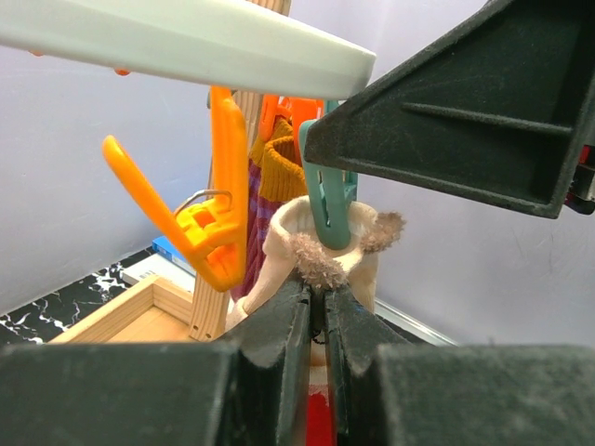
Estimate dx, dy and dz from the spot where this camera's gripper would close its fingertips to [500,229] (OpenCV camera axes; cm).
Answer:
(29.5, -1.0, 42.8)

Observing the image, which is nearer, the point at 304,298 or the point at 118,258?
the point at 304,298

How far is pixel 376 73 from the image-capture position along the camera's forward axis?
0.608 metres

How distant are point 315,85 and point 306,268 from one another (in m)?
0.052

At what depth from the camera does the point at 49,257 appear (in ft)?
1.952

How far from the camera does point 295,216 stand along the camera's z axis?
0.453ft

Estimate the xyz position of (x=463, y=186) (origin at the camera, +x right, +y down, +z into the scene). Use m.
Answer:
(0.049, -0.011, 0.116)

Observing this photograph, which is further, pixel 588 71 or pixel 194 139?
pixel 194 139

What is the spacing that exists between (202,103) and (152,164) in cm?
13.8

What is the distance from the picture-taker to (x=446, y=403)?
3.0 cm

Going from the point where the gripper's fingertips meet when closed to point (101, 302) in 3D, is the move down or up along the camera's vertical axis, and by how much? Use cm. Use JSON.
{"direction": "down", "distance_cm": 9.9}

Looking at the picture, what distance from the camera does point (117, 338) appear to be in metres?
0.553

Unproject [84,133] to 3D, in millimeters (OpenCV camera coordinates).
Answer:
(-290, -122, 564)

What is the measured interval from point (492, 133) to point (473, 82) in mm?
15

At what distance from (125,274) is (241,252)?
0.600 metres

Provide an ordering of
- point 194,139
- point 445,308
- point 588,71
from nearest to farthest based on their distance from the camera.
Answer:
point 588,71 < point 445,308 < point 194,139

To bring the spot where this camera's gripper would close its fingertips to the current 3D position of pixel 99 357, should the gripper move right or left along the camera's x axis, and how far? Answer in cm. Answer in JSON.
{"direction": "left", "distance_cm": 2.4}

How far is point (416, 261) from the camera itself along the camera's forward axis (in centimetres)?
67.9

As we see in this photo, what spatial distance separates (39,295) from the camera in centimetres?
60.2

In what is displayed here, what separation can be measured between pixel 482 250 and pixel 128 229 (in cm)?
57.7

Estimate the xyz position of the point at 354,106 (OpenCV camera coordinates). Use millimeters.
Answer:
(17, -35, 121)

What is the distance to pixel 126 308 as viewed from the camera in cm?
56.5

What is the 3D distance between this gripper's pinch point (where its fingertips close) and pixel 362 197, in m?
0.564

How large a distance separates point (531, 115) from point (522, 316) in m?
0.601

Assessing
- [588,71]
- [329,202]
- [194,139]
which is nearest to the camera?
[588,71]

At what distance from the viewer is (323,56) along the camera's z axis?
10.2cm

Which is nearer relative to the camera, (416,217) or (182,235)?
(182,235)
